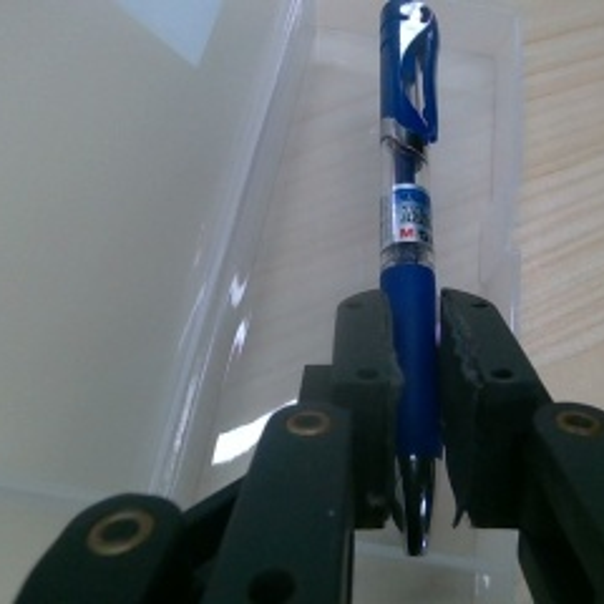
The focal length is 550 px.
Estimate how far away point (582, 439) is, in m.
0.07
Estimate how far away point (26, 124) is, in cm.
16.5
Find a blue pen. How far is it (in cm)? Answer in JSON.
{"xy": [413, 408], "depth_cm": 9.4}
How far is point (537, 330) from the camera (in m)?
0.15
